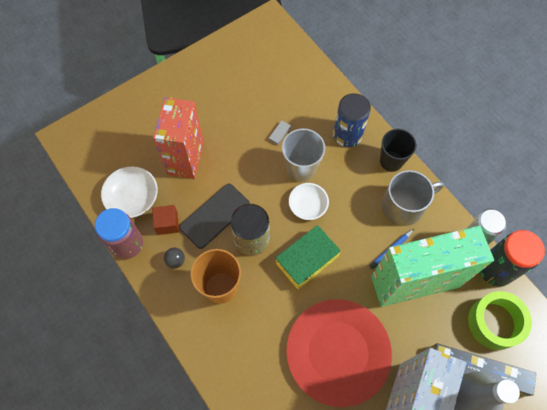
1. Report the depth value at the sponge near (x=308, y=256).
1.13 meters.
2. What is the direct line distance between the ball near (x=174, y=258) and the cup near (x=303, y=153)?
0.36 meters.
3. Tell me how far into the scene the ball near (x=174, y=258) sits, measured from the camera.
1.12 meters.
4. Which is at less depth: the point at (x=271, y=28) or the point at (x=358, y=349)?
The point at (x=358, y=349).
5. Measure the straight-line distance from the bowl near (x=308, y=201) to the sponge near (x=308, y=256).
0.14 meters.
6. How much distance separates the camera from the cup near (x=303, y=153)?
1.24 meters.
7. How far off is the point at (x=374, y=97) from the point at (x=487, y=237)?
1.25 meters.
